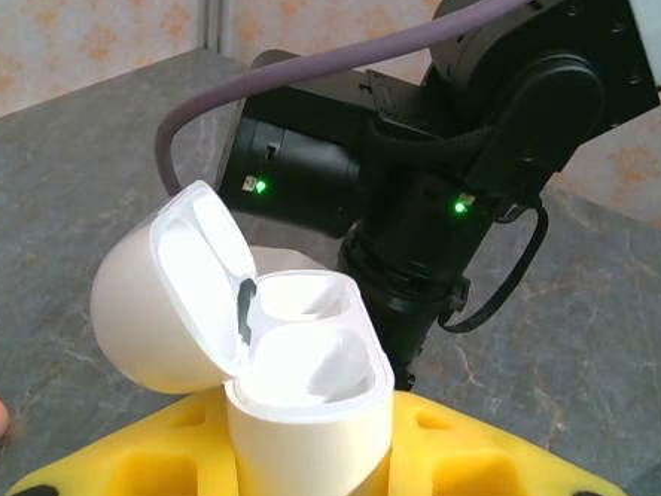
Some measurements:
camera to the table @ (30, 282) distance pls
(in mm)
445 millimetres

Work out which of the spot at pixel (161, 57) and the white charging case @ (308, 422) is closer to the camera.
the white charging case @ (308, 422)

Camera-to-spot at pixel (265, 492) range, in mm?
69 millimetres

